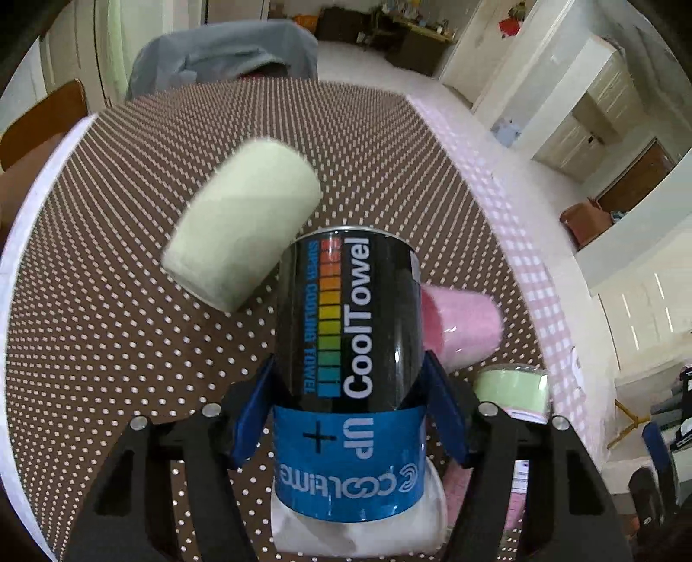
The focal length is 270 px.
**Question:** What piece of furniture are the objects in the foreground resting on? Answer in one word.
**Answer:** Table

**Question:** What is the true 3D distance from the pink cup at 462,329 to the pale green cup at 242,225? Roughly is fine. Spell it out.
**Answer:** Fifteen centimetres.

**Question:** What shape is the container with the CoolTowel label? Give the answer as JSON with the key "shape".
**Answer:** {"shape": "cylinder"}

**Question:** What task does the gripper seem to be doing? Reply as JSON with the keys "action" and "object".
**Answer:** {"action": "grasping", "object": "black and blue CoolTowel container"}

